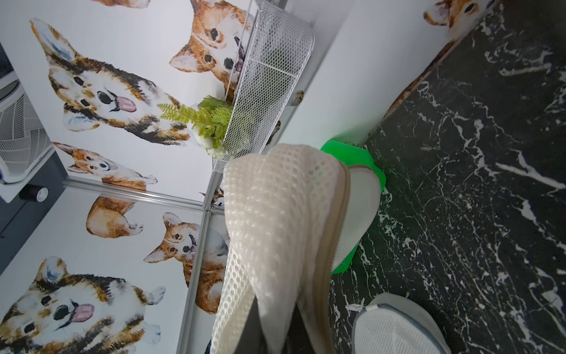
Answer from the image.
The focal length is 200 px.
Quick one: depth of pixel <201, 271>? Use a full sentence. Relative to the camera, pixel <201, 271> sits at a depth of 31.3 inches.
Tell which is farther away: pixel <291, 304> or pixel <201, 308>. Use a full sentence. For pixel <291, 304> versus pixel <201, 308>, the deeper object is pixel <201, 308>.
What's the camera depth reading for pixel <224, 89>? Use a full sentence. Pixel <224, 89> has a depth from the camera of 21.2 inches.
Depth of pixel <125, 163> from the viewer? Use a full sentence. In this image, the depth of pixel <125, 163> is roughly 28.8 inches.
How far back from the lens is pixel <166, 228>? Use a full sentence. Pixel <166, 228> has a depth from the camera of 32.8 inches.
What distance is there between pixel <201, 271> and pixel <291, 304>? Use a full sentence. The distance separating pixel <201, 271> and pixel <291, 304> is roughly 32.9 inches.
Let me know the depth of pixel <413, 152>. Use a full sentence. The distance between the lens and pixel <413, 152> is 19.2 inches.
